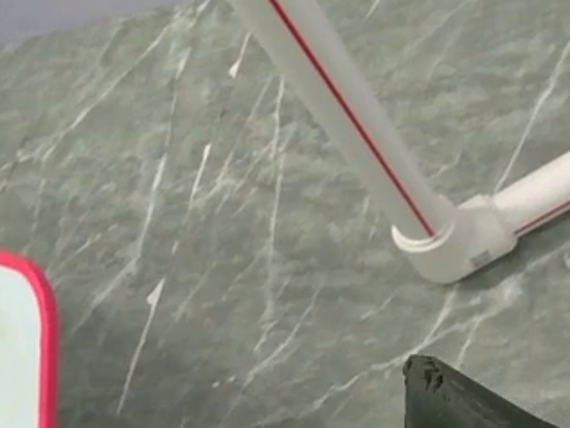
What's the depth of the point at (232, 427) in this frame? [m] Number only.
0.444
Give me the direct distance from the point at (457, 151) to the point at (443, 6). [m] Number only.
0.124
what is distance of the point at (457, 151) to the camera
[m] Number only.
0.476
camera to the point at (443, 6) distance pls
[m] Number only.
0.546
